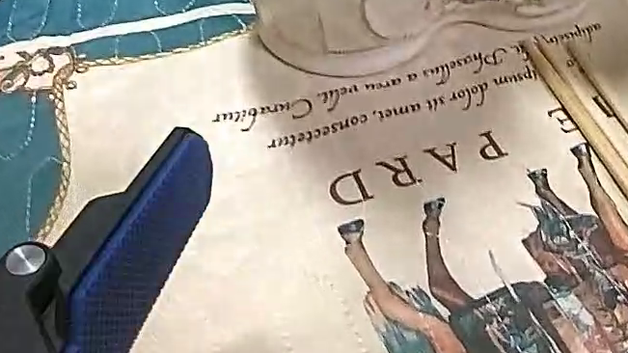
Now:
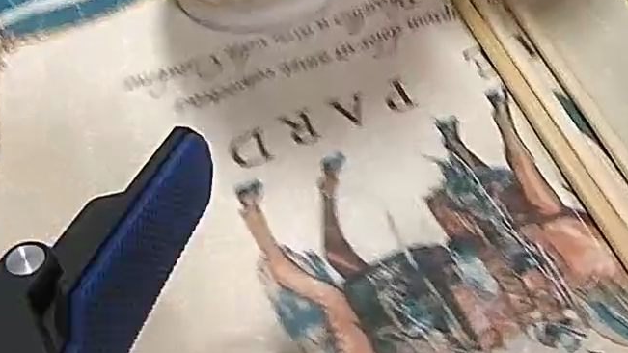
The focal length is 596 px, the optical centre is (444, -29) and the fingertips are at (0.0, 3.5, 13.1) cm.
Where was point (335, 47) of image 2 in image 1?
[426, 98]
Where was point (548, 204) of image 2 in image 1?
out of view
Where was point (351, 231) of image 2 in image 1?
[456, 269]
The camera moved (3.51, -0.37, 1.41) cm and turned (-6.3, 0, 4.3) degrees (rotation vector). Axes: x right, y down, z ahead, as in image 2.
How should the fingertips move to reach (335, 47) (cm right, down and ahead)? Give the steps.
Match in image 1: (426, 98)
Lens distortion: small
Corrected for the turn = (426, 98) rotated by (6.3, 0, -4.3) degrees = (433, 32)
Parallax in x = 433 − 335 = 98 px
Pixels from centre = 433 − 444 = -11 px
Depth = (focal length × move right − pixels from centre × move ahead) ÷ parallax = (596 × 3.51 − (-11) × 1.41) ÷ 98 = (2091.96 − (-15.51)) ÷ 98 = 2107.47 ÷ 98 = 21.5 cm
Right of the camera = (x − centre x) × depth ÷ focal length = (335 − 444) × 21.5 ÷ 596 = -3.9 cm
Down from the camera = (y − centre y) × depth ÷ focal length = (47 − (-29)) × 21.5 ÷ 596 = 2.7 cm
Offset = (right, down, depth) − fingertips = (-3.9, 2.7, 21.5) − (0.0, 3.5, 13.1) = (-3.9, -0.8, 8.4) cm
Between the fingers? no
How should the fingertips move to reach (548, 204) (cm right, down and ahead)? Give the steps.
Match in image 1: out of view, so can't triangulate
Depth by eye ≈ 16.2 cm
Right of the camera ≈ 3.0 cm
Down from the camera ≈ 6.8 cm
Offset = (right, down, depth) − fingertips = (3.0, 6.8, 16.2) − (0.0, 3.5, 13.1) = (3.0, 3.3, 3.1) cm
Between the fingers? no
